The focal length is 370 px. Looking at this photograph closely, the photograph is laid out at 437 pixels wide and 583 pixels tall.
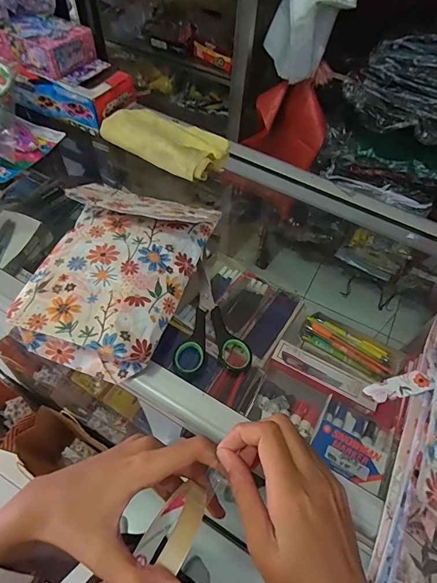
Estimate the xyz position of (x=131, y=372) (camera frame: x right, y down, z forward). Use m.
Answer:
(-0.079, 0.074, 0.333)

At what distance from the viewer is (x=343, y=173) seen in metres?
1.199

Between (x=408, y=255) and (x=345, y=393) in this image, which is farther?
(x=408, y=255)

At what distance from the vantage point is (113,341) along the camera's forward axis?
300mm

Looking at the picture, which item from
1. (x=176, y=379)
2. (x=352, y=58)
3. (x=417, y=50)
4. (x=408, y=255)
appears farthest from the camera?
(x=408, y=255)

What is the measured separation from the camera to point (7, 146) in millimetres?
489

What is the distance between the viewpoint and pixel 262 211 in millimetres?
1486

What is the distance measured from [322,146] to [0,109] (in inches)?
37.53

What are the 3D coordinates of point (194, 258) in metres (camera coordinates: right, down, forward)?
(-0.026, -0.035, 0.392)

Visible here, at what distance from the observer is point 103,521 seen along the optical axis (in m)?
0.228

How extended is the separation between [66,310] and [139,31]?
1.305 m

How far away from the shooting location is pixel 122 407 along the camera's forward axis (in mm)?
521

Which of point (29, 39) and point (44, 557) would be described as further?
point (29, 39)

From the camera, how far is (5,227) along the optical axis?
2.129 ft

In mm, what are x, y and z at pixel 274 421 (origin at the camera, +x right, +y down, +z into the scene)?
(37, 86, 241)

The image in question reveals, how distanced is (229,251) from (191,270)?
1388mm

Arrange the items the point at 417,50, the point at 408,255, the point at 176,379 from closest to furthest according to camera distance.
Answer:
the point at 176,379 → the point at 417,50 → the point at 408,255

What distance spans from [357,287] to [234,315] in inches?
49.27

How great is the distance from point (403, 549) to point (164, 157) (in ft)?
1.568

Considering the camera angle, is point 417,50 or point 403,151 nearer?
point 417,50

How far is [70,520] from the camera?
233 mm

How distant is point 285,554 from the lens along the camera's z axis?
200 millimetres

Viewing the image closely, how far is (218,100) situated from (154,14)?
13.36 inches
